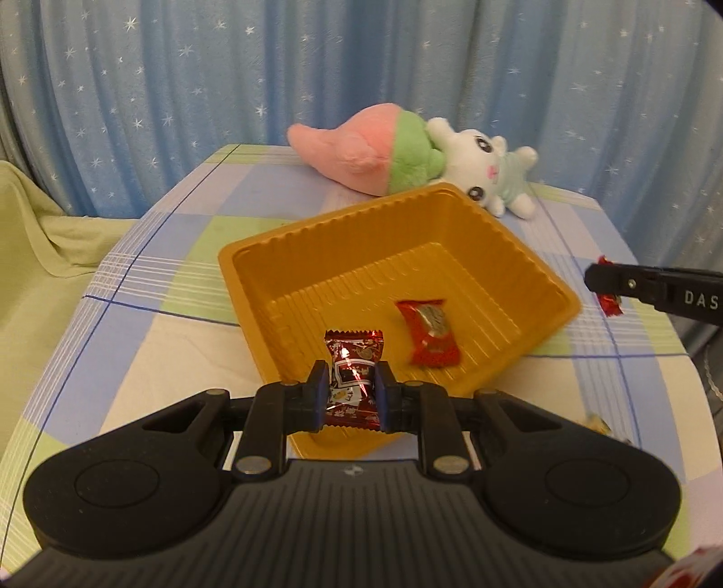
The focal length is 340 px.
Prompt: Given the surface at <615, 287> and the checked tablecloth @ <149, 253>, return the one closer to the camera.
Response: the surface at <615, 287>

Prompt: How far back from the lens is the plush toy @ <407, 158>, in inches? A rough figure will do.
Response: 16 inches

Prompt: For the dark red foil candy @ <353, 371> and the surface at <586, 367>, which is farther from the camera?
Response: the surface at <586, 367>

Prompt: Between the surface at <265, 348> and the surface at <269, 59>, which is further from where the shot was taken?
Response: the surface at <269, 59>

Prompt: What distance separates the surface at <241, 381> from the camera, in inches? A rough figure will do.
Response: 11 inches

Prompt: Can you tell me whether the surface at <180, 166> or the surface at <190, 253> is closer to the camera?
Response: the surface at <190, 253>

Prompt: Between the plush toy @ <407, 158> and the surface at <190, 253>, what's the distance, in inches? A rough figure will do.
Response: 12 inches

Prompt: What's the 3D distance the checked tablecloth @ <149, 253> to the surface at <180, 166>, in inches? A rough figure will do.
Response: 19 inches

